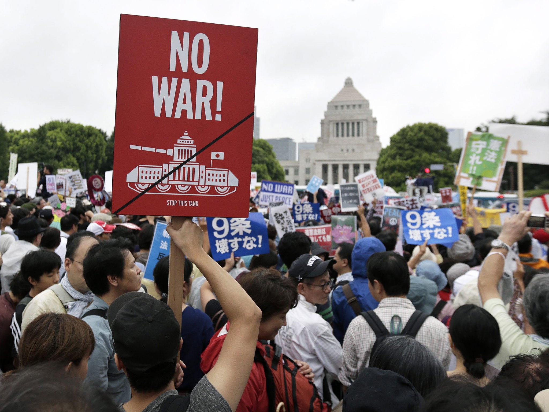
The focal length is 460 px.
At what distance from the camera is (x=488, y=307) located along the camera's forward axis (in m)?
2.62

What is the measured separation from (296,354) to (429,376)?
1.03 metres

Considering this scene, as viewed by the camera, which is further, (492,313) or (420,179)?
(420,179)

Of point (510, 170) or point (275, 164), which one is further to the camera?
point (275, 164)

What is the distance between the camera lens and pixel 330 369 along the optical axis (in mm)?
2758

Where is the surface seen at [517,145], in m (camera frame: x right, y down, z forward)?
(2.44, -0.61, 4.64)

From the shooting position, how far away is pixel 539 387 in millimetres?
1632

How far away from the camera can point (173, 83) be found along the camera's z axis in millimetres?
1845

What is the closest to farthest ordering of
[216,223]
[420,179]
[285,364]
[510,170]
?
1. [285,364]
2. [216,223]
3. [420,179]
4. [510,170]

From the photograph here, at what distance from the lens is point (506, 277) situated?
10.2ft

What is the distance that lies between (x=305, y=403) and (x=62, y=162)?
189ft

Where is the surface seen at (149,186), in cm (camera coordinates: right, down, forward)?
(-49, -8, 182)

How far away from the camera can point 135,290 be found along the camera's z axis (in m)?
2.66

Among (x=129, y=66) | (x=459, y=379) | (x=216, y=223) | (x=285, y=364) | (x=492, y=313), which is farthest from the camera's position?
(x=216, y=223)

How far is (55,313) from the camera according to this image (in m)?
1.94

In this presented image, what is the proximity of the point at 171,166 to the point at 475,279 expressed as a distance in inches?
111

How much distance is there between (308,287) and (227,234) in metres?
1.60

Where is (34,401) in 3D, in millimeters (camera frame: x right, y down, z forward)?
(-461, 375, 885)

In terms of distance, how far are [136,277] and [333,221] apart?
481 cm

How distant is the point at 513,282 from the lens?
3.30 meters

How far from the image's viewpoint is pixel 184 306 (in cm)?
275

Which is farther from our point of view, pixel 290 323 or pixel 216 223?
pixel 216 223

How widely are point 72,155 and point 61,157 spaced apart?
1755 millimetres
